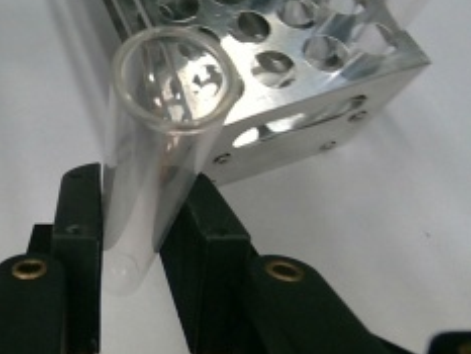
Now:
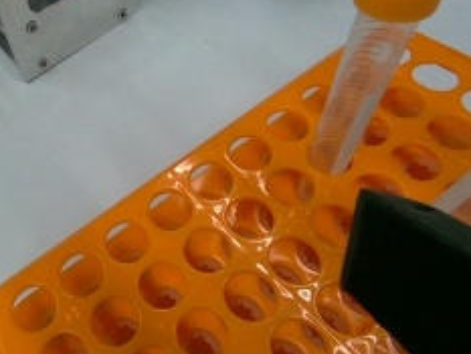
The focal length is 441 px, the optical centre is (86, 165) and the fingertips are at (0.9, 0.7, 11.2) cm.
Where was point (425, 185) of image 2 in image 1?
out of view
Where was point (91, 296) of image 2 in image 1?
out of view
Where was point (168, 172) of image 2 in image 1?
out of view
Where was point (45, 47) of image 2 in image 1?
[222, 173]
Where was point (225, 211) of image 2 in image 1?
out of view
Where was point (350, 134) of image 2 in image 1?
out of view
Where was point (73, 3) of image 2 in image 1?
[285, 139]
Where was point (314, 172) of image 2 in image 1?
out of view
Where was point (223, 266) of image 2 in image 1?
out of view
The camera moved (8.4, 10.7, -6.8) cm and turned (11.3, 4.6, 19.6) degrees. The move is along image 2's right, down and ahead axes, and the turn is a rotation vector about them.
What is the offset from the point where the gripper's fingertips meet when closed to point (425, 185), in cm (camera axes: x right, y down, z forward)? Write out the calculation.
Same point in image 1: out of view, so can't triangulate
Depth ≈ 16.9 cm
Right of the camera = (x - centre x) · depth / focal length = (425 - 86) · 16.9 / 441 = 13.0 cm
Down from the camera = (y - centre y) · depth / focal length = (185 - 165) · 16.9 / 441 = 0.8 cm
Offset = (right, down, depth) - fingertips = (13.0, 0.8, 16.9) - (0.9, 0.7, 11.2) = (12.1, 0.1, 5.7) cm
If I closed now, would that point be between the fingertips? no
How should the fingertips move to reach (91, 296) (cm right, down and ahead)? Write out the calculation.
Same point in image 1: out of view, so can't triangulate
Depth ≈ 16.8 cm
Right of the camera = (x - centre x) · depth / focal length = (91 - 86) · 16.8 / 441 = 0.2 cm
Down from the camera = (y - centre y) · depth / focal length = (296 - 165) · 16.8 / 441 = 5.0 cm
Offset = (right, down, depth) - fingertips = (0.2, 5.0, 16.8) - (0.9, 0.7, 11.2) = (-0.7, 4.3, 5.6) cm
If I closed now, would that point be between the fingertips? no
